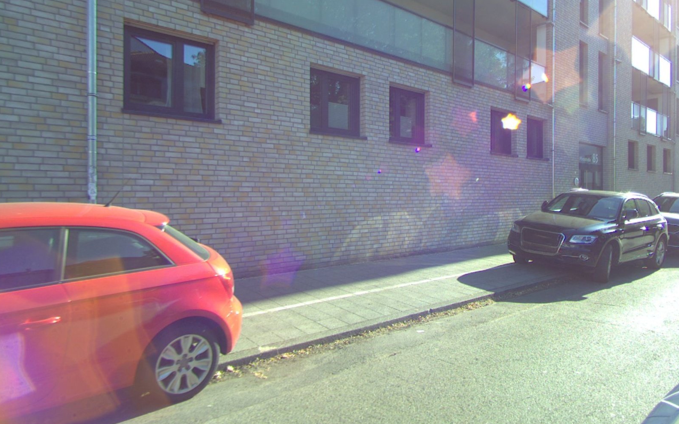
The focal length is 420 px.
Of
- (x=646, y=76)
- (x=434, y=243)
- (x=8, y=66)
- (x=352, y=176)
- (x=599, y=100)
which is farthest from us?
(x=646, y=76)

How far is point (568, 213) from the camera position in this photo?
8.58 metres

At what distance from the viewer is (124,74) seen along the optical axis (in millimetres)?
5974

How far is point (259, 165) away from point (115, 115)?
2.27 m

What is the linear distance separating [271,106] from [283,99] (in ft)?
0.91

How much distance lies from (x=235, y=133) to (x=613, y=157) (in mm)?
16493

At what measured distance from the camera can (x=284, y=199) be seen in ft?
24.5

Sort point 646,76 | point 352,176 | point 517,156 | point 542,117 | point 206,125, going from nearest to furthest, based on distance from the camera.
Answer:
point 206,125, point 352,176, point 517,156, point 542,117, point 646,76

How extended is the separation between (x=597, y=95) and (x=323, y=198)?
45.2 feet

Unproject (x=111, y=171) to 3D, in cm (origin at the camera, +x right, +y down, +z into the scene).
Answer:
(-310, -53, 571)

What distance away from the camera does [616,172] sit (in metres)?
17.4

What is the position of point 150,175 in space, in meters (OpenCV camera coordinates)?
(-2.71, -0.50, 6.04)

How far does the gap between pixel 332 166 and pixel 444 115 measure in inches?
147

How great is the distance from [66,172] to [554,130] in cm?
1370

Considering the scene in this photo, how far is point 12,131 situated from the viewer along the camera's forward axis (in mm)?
5025

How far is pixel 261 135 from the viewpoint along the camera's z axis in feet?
23.3

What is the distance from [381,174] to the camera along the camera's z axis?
29.4 ft

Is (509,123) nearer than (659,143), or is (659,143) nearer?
(509,123)

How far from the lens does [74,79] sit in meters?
5.38

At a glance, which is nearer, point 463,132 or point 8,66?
point 8,66

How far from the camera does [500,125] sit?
40.5 ft

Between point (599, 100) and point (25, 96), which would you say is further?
point (599, 100)

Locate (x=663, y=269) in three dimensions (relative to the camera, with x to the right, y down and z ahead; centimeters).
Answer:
(686, 117, 914)
